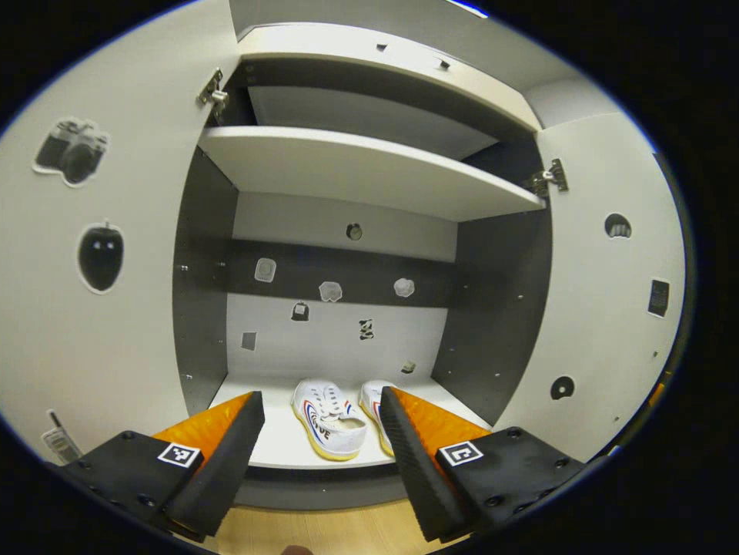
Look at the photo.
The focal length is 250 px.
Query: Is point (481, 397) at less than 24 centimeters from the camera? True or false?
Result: False
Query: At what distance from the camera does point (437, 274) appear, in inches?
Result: ~23.5 inches
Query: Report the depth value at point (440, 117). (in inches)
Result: ~15.0 inches
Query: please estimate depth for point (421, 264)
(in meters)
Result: ~0.577 meters
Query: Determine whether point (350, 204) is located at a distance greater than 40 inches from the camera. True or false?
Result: False
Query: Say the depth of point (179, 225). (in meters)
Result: ~0.194 meters
